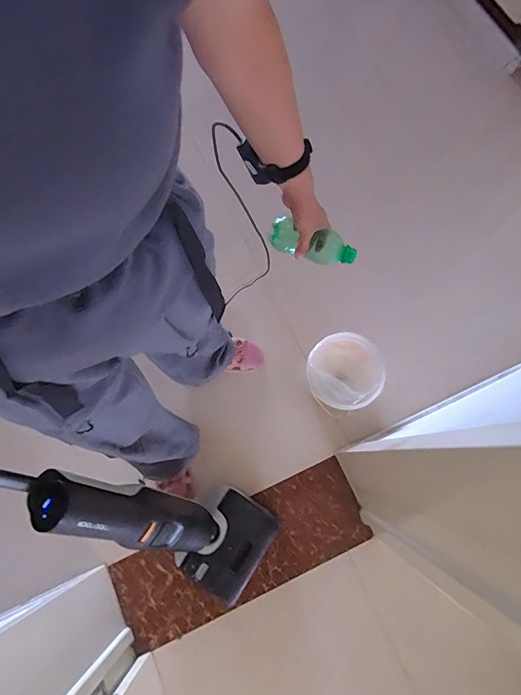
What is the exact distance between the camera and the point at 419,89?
1.67 m

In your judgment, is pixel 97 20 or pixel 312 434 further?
pixel 312 434

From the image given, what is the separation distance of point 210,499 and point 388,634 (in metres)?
0.61

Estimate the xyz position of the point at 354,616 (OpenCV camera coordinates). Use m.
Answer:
(0.271, 0.777, 1.161)

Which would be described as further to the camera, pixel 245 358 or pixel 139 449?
pixel 245 358

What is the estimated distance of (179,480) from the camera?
46.64 inches

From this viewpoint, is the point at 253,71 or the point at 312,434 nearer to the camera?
the point at 253,71

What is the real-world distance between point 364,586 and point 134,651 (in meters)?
0.67

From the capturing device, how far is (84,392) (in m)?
0.59

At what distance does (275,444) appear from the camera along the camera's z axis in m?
1.28

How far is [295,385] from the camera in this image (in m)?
1.34

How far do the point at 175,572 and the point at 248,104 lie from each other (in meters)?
1.21

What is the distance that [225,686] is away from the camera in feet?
3.69

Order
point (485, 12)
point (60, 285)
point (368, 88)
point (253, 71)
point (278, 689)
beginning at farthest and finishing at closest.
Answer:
point (368, 88) > point (485, 12) > point (278, 689) > point (253, 71) > point (60, 285)

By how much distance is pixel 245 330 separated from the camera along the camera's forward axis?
4.498 ft

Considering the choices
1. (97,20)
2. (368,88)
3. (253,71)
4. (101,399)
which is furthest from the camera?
(368,88)

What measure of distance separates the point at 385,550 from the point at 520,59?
1709mm

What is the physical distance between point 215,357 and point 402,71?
151.7 cm

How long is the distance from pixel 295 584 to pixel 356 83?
208.2 cm

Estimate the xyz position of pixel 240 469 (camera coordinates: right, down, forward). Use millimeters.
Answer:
(-60, 375, 1240)

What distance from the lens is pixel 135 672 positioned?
1068 mm

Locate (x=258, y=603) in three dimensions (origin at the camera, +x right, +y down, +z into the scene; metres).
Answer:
(-0.006, 0.782, 1.229)

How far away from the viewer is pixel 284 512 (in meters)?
1.21
